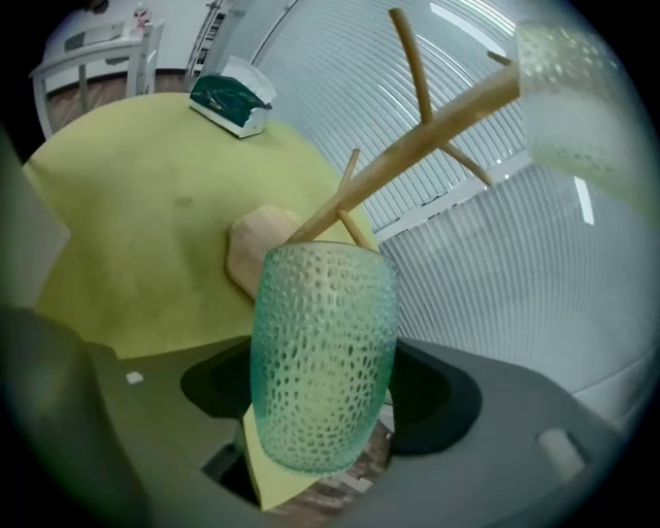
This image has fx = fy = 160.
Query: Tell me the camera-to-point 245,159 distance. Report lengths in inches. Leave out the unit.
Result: 8.3
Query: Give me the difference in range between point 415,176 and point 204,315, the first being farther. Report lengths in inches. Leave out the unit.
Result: 9.8
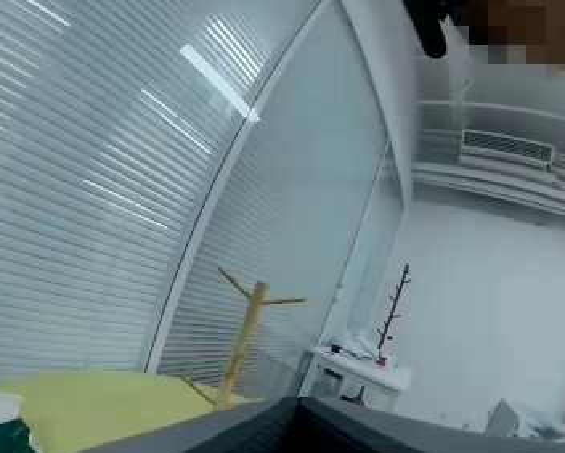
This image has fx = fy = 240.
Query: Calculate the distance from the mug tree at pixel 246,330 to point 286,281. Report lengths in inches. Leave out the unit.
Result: 26.6
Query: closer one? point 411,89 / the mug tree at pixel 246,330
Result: mug tree at pixel 246,330
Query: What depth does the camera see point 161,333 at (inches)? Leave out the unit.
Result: 22.2
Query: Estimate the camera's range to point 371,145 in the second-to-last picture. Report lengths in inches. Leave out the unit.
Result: 15.3
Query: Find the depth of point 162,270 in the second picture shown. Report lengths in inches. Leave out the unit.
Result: 23.6
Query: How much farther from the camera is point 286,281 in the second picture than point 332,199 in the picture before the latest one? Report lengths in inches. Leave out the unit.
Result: 34.8
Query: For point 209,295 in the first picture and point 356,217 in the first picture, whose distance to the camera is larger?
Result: point 356,217 in the first picture
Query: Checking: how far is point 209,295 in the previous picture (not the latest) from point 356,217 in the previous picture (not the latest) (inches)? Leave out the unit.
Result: 13.3
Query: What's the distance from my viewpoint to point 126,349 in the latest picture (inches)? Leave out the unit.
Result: 20.5
